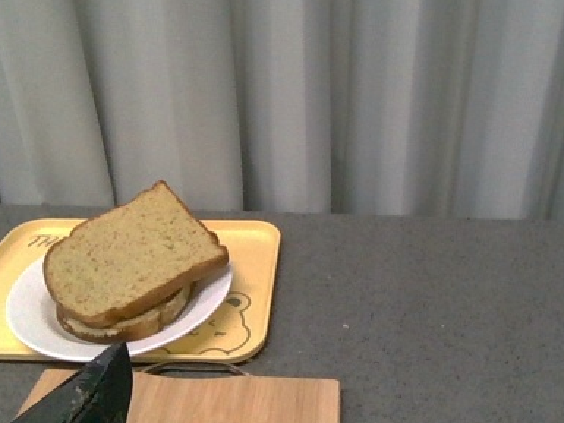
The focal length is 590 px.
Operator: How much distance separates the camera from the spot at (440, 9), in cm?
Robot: 62.5cm
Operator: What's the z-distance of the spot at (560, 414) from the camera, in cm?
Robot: 43.6cm
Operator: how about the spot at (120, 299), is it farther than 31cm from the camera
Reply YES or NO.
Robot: YES
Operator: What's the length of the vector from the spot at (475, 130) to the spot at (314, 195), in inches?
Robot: 8.3in
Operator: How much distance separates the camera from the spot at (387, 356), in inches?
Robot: 19.7in
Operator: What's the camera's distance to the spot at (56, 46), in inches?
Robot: 25.3in
